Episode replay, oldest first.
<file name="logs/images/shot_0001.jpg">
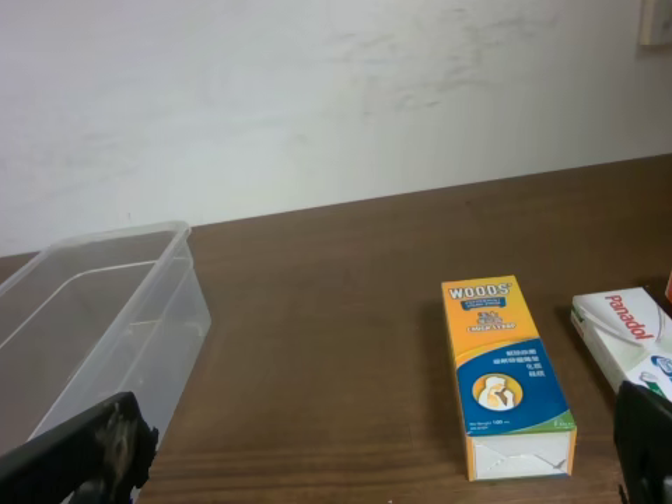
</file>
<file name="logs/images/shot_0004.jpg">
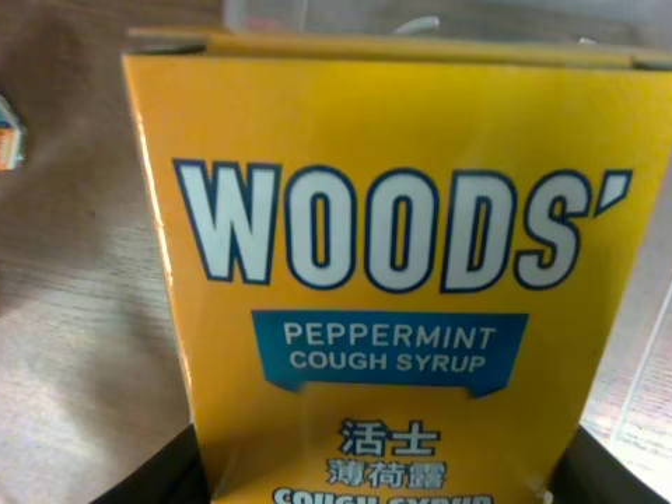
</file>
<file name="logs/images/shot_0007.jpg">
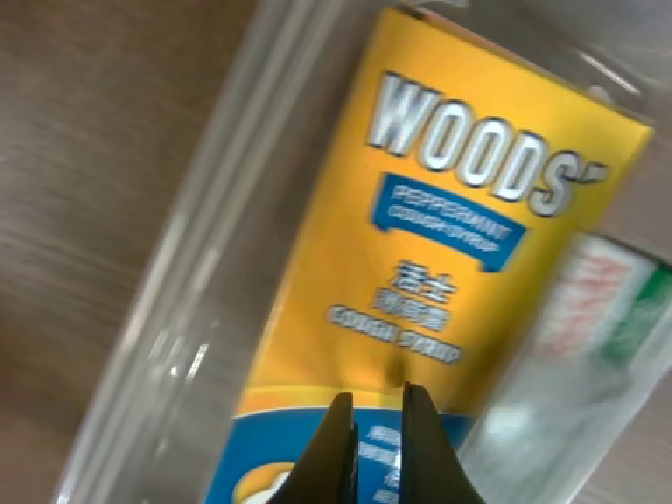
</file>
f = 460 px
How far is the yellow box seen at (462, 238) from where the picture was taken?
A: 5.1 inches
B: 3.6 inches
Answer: B
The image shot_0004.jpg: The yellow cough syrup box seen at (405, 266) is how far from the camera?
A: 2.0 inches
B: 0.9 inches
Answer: A
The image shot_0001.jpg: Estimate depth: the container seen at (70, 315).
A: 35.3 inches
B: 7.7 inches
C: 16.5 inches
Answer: C
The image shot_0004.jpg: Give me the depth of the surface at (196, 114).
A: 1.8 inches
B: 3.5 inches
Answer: A
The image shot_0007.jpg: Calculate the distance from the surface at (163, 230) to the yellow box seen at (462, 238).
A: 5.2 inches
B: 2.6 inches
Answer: A
